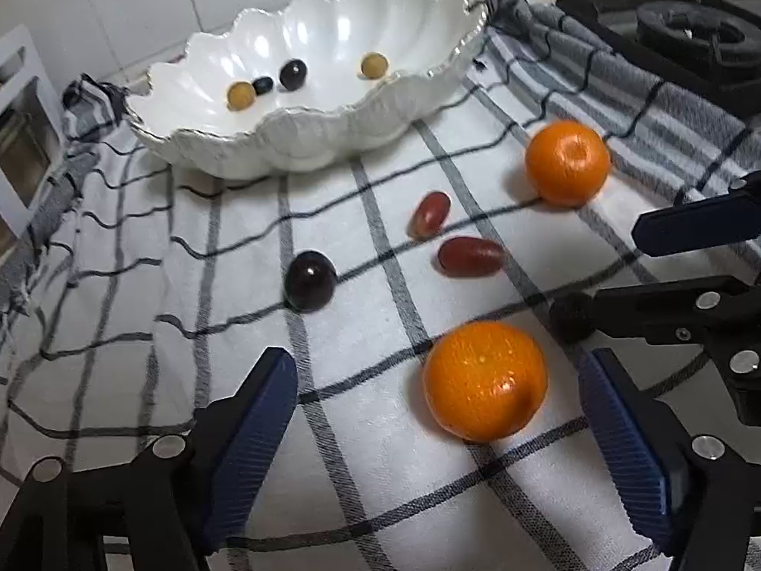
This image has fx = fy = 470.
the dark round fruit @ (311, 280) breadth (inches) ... 1.0
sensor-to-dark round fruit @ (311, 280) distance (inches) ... 8.3
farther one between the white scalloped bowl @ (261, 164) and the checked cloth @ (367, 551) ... white scalloped bowl
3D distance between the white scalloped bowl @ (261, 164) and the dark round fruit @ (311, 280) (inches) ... 3.6
